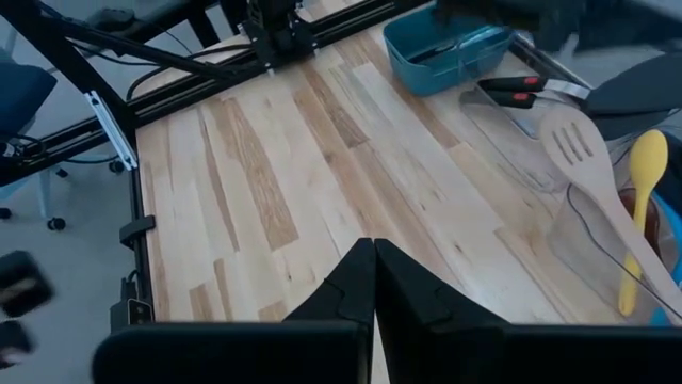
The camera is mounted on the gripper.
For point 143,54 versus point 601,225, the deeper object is point 143,54.
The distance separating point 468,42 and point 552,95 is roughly 17.1 cm.
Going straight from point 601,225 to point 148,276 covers 64.0 cm.
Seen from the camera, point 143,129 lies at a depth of 71.5 cm.
